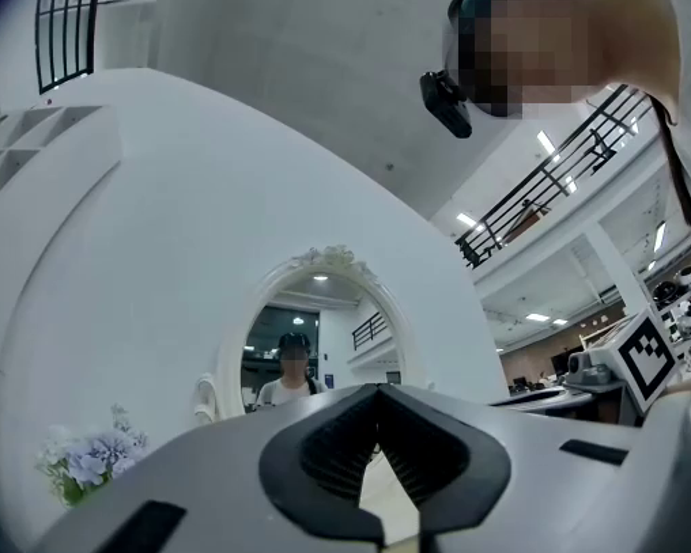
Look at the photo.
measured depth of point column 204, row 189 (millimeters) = 675
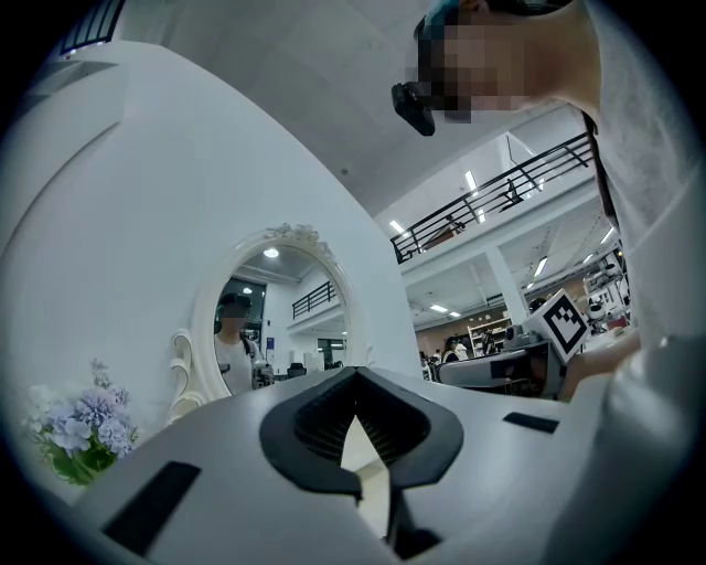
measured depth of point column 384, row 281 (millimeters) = 962
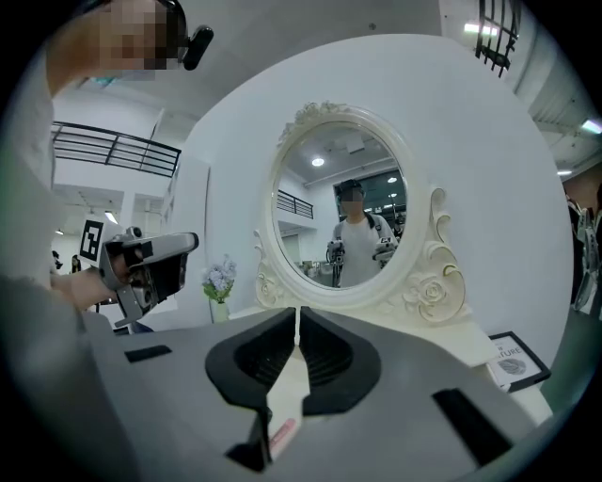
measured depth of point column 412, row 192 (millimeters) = 280
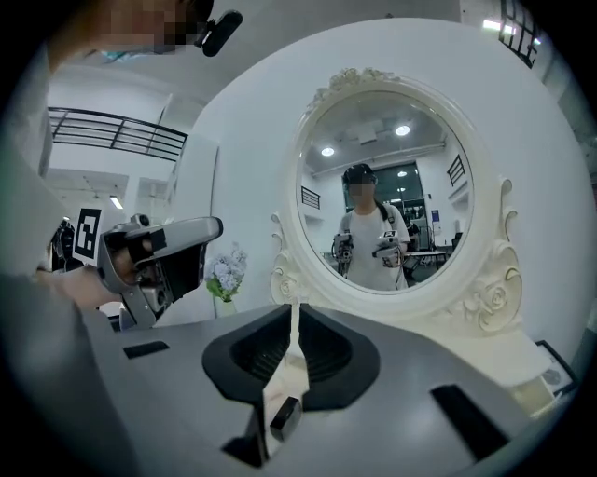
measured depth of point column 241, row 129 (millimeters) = 721
